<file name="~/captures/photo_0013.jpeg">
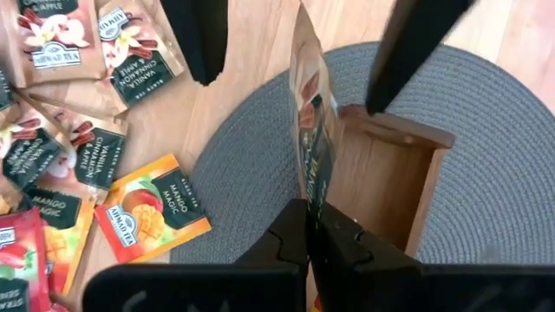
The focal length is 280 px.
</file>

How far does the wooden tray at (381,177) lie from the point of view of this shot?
222 mm
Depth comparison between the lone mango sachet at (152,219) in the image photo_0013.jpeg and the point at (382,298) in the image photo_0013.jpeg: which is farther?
the lone mango sachet at (152,219) in the image photo_0013.jpeg
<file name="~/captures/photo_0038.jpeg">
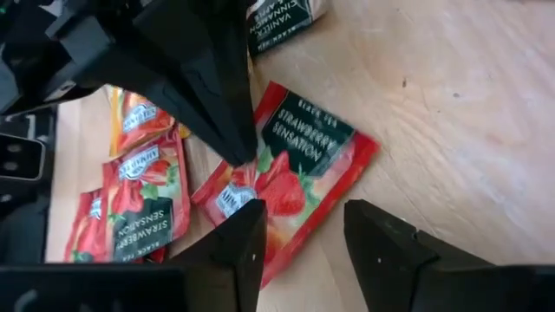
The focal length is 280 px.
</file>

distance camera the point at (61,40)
112 mm
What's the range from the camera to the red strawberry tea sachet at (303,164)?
112 mm
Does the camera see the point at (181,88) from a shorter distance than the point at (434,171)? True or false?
false
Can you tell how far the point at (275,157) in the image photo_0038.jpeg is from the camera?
121 mm
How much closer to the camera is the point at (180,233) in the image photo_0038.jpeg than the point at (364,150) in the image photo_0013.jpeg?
89 mm
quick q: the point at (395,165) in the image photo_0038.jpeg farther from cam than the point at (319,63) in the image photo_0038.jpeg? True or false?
false
